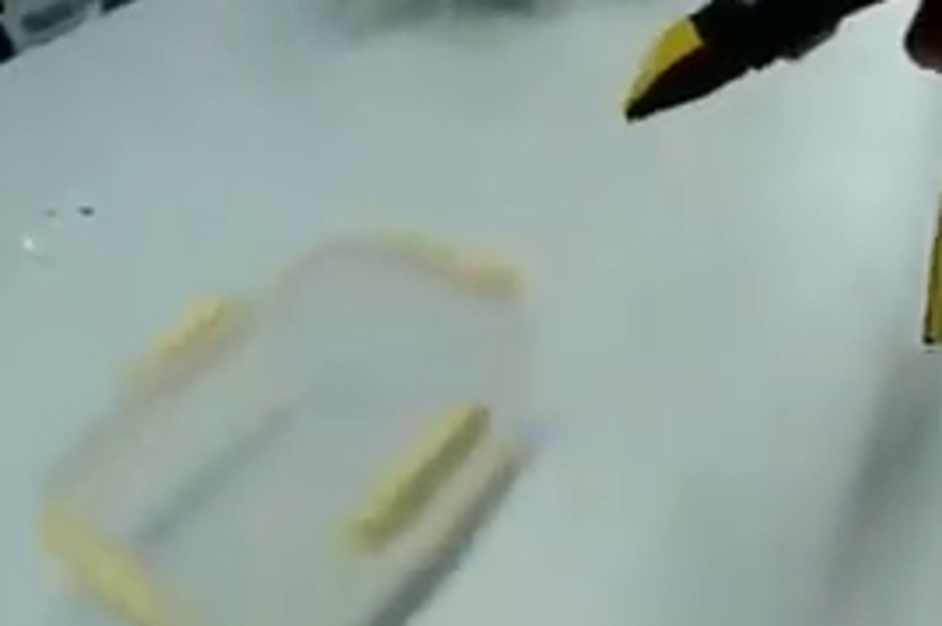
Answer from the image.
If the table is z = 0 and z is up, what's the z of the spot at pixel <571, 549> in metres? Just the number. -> 0.000
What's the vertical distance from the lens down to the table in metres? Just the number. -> 0.243
